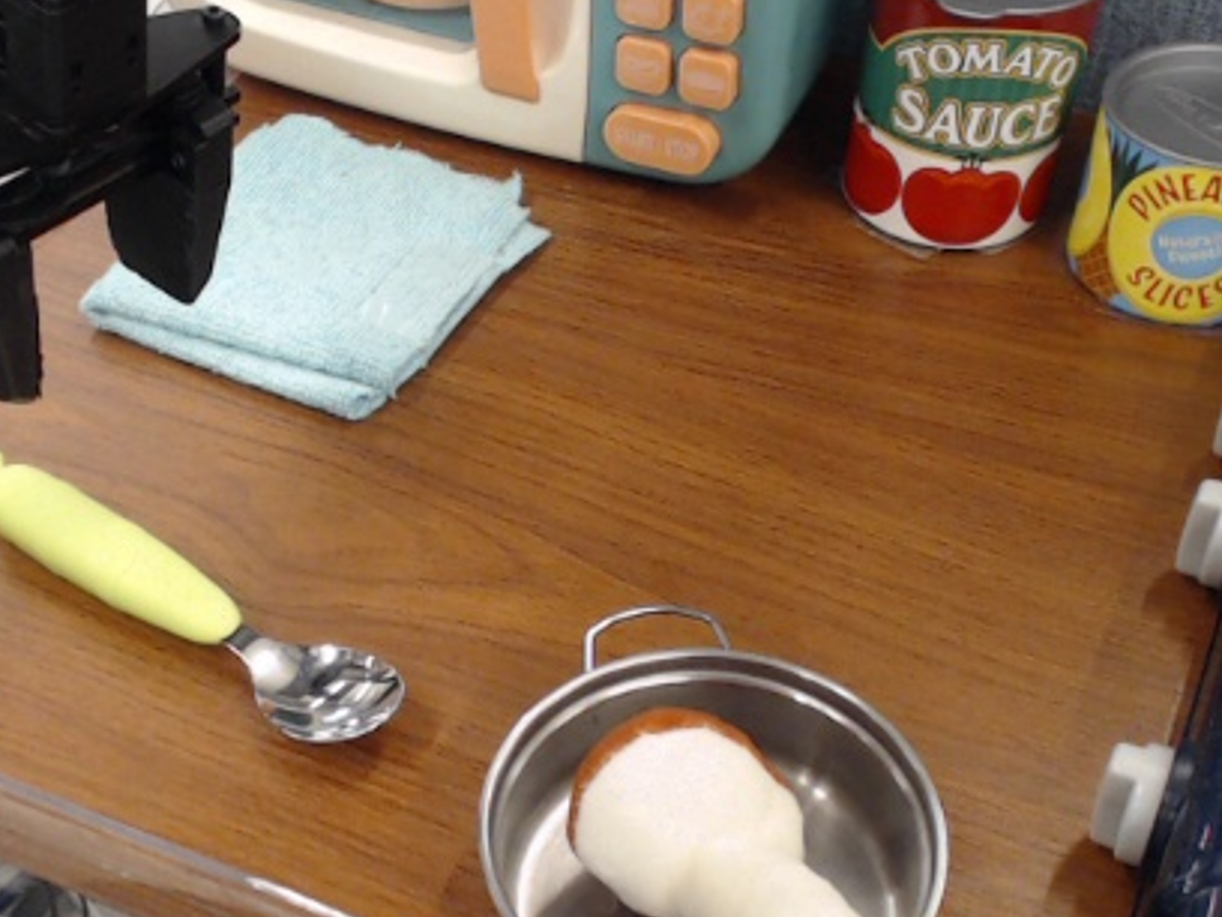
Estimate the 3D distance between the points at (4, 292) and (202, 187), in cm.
6.2
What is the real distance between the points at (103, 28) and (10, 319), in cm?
6.6
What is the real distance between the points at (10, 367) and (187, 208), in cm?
6.0
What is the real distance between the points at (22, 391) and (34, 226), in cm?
3.9
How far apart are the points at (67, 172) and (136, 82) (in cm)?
2.8
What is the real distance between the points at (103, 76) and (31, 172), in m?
0.033
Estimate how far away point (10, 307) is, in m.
0.396
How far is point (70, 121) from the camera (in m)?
0.385
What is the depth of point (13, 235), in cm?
39.1
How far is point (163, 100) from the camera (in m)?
0.426
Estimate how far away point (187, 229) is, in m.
0.441
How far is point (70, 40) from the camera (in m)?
0.371
